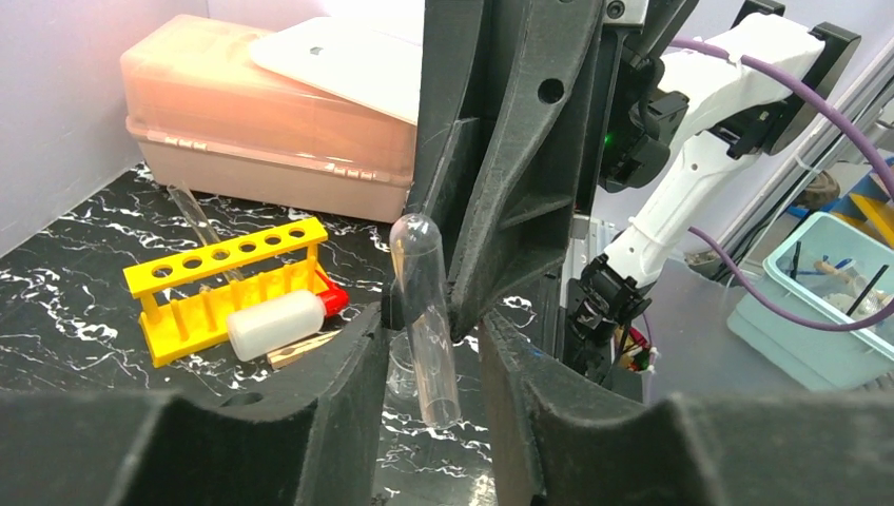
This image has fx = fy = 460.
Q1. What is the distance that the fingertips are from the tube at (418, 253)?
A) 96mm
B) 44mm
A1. B) 44mm

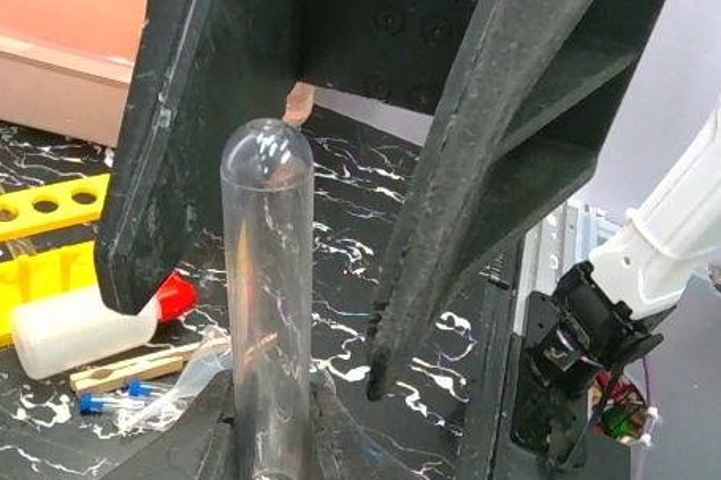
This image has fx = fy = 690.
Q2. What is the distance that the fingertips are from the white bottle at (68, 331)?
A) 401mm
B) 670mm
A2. A) 401mm

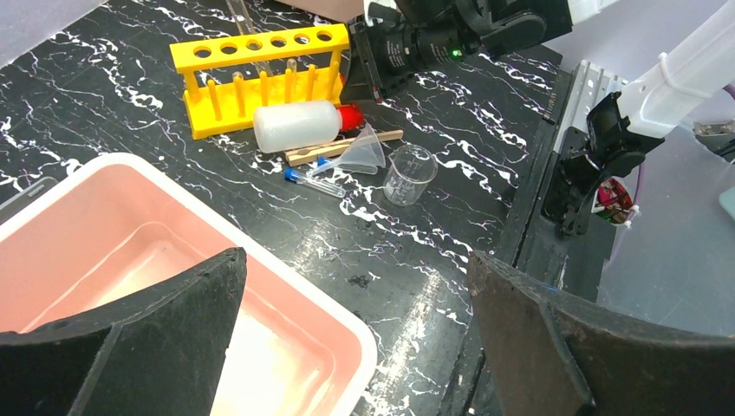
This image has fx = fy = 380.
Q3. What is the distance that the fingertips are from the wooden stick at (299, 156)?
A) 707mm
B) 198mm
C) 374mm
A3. C) 374mm

